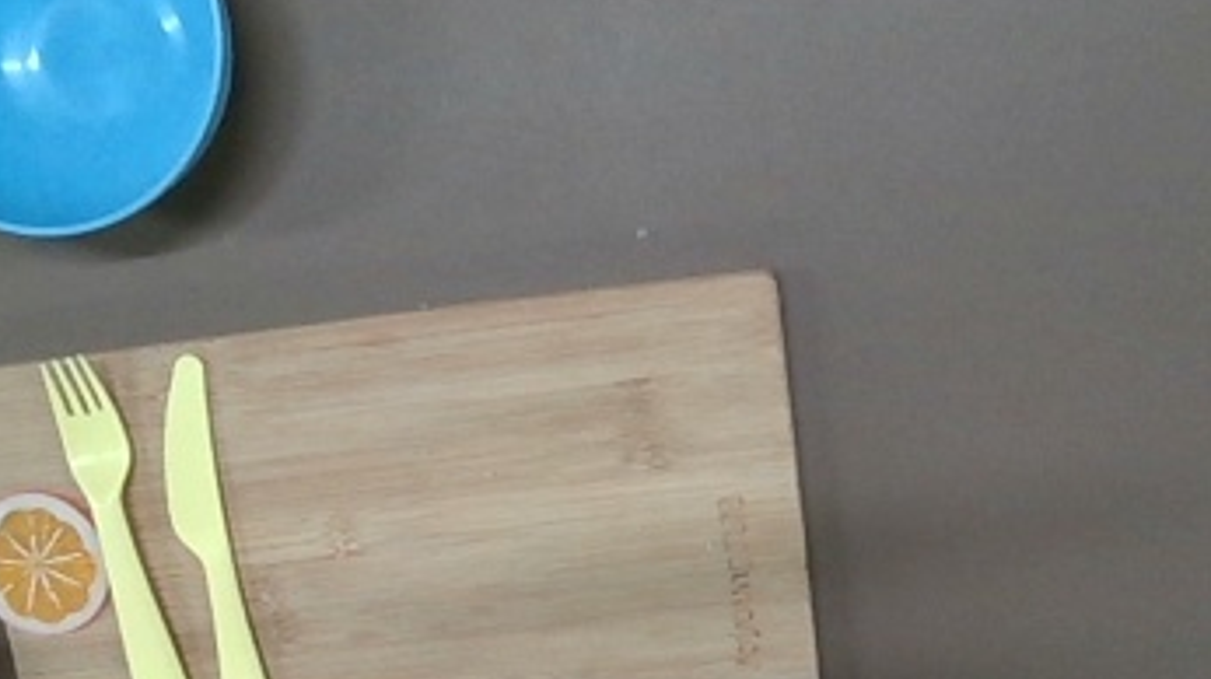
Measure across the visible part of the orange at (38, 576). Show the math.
Physical span ~ 5.8 cm
Endpoints: (23, 493), (49, 634)
Apparent span = sqrt((49 - 23)**2 + (634 - 493)**2) = 143 px
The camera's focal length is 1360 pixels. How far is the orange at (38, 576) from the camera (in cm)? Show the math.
Distance = focal length * physical span / apparent span = 1360 * 5.8 / 143 = 55.2 cm
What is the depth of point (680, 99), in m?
0.511
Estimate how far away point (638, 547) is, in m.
0.532
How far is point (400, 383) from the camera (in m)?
0.525
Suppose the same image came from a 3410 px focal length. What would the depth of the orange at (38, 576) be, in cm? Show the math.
Distance = focal length * physical span / apparent span = 3410 * 5.8 / 143 = 138.3 cm
